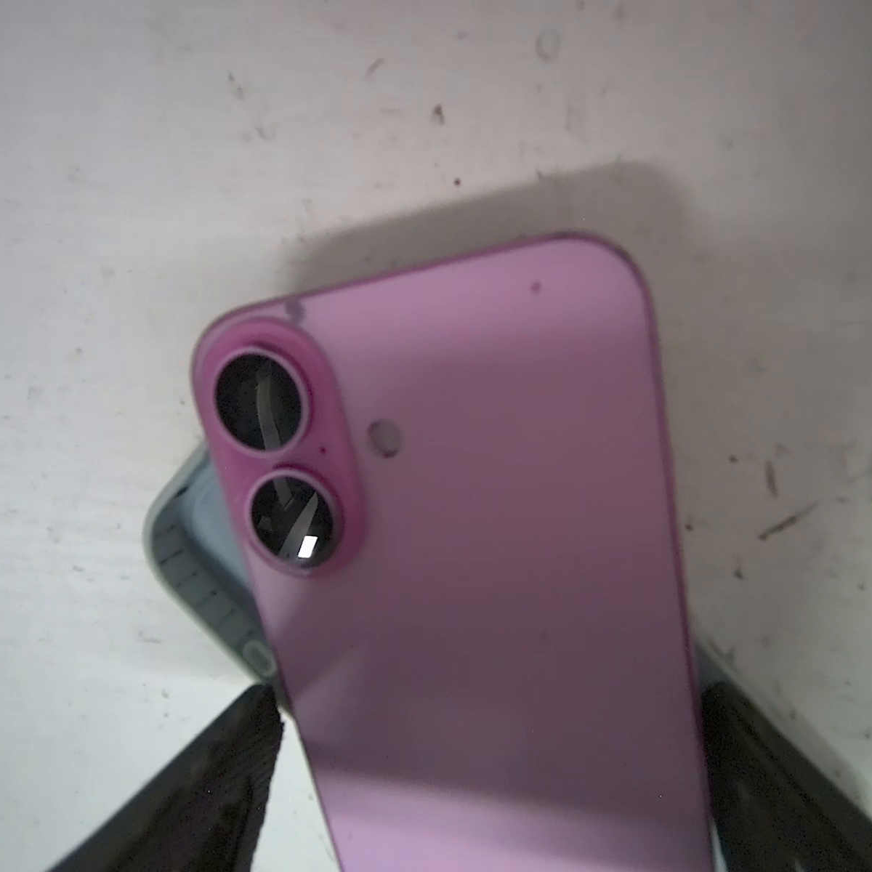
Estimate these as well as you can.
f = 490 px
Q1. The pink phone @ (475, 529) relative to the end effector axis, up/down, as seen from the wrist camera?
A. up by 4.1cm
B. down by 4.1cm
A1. A. up by 4.1cm

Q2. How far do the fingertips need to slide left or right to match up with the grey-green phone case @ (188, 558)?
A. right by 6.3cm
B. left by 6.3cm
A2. B. left by 6.3cm

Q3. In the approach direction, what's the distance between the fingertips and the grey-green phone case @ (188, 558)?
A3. 2.1cm

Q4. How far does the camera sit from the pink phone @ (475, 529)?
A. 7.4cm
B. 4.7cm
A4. A. 7.4cm

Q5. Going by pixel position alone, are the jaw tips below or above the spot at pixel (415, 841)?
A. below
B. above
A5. B. above

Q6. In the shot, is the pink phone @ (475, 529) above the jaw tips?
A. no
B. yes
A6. B. yes

